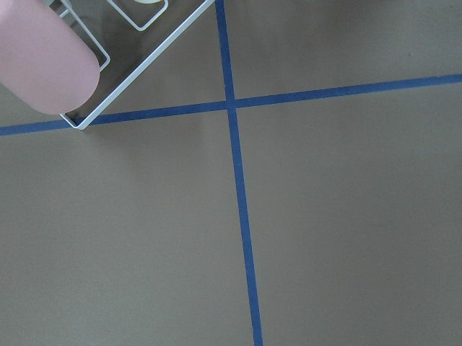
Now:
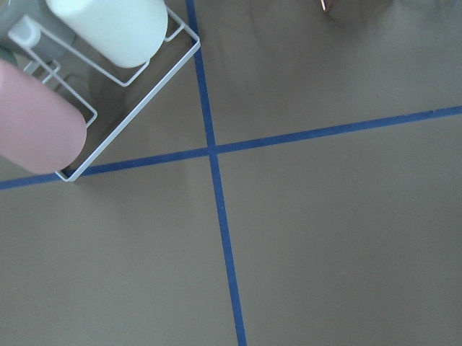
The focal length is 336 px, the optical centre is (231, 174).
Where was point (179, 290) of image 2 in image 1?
[190, 249]
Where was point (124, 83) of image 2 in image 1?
[140, 28]
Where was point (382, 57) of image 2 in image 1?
[417, 13]
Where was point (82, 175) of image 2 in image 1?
[92, 124]
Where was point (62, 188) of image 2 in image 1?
[70, 136]
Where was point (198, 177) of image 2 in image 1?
[215, 132]
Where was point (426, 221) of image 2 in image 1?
[451, 190]
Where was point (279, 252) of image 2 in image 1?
[295, 214]
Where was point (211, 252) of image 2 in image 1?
[225, 211]
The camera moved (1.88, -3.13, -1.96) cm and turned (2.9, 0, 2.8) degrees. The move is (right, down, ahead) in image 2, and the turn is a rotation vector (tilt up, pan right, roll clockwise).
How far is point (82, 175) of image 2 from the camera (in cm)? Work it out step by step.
In image 1: (92, 124)
Lens distortion: small
With the camera's turn undone = (92, 124) rotated by (-2.9, 0, -2.8) degrees = (91, 148)
Disparity in y = 148 - 175 = -27 px
Pixels from centre = 148 - 174 = -26 px
Depth = (focal length * move down - pixels from centre * move ahead) / disparity = (336 * (-3.13) - (-26) * (-1.96)) / (-27) = (-1051.68 - 50.96) / (-27) = -1102.64 / (-27) = 40.8 cm
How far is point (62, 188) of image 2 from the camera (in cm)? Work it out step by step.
In image 1: (70, 136)
Lens distortion: small
With the camera's turn undone = (70, 136) rotated by (-2.9, 0, -2.8) degrees = (69, 161)
Disparity in y = 161 - 188 = -27 px
Pixels from centre = 161 - 174 = -13 px
Depth = (focal length * move down - pixels from centre * move ahead) / disparity = (336 * (-3.13) - (-13) * (-1.96)) / (-27) = (-1051.68 - 25.48) / (-27) = -1077.16 / (-27) = 39.9 cm
